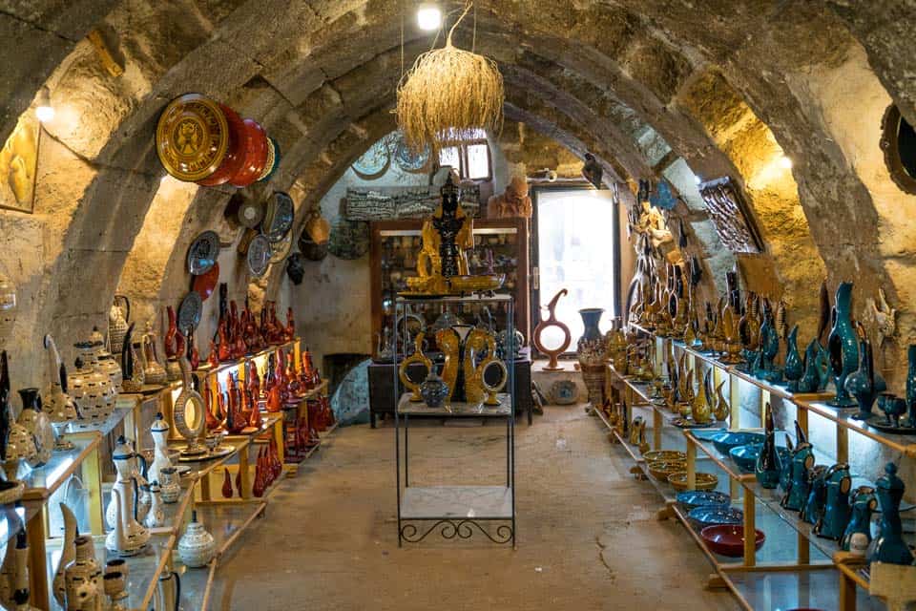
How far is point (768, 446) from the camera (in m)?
3.967
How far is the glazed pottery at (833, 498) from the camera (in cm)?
328.9
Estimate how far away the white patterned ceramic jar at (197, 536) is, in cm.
448.4
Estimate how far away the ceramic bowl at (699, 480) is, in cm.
555.1
